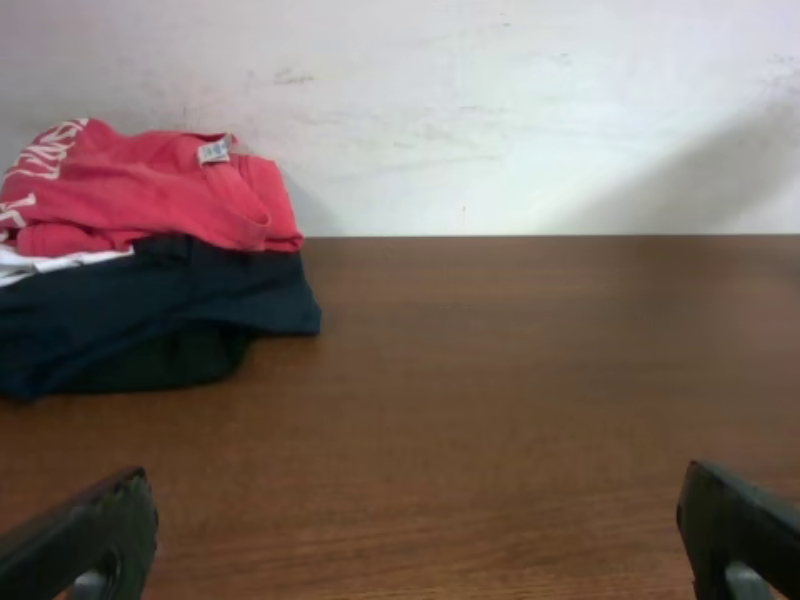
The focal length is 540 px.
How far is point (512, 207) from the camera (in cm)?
63.3
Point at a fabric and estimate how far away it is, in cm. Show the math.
Location: (62, 324)
Endpoints: (93, 266), (107, 390)
Span in the image = sqrt((107 - 93)^2 + (390 - 266)^2) = 125 px
Actual span: about 8.8 cm
Distance = focal length * actual span / span in the image = 540 * 8.8 / 125 = 38.0 cm
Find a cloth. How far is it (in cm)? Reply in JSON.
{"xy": [104, 189], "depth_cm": 39.3}
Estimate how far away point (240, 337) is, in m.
0.408
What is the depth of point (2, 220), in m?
0.381
